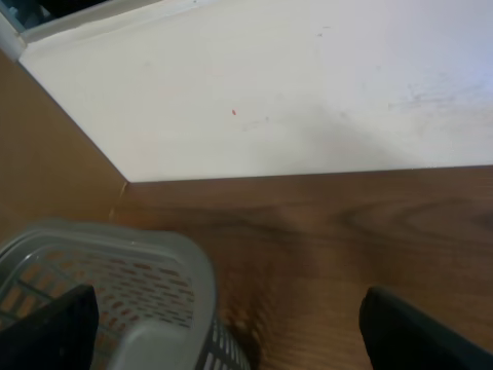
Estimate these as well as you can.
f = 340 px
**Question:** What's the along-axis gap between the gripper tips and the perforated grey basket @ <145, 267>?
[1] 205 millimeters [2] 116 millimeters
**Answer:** [1] 205 millimeters

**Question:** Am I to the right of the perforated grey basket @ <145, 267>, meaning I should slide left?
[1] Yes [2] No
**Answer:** [1] Yes

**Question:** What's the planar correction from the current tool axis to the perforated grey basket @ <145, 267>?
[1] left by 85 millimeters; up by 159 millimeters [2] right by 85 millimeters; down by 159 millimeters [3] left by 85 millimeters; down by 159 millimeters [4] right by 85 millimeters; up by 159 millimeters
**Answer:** [3] left by 85 millimeters; down by 159 millimeters

